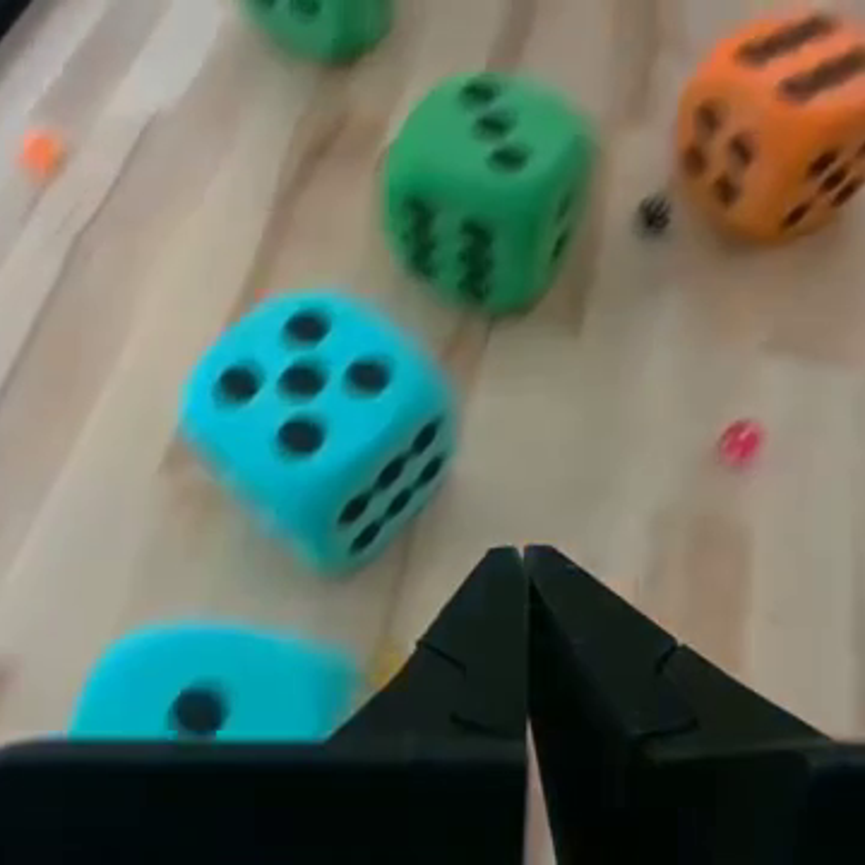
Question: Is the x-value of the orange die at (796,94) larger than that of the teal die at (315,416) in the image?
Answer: yes

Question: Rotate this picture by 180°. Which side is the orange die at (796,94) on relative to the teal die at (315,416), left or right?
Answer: left

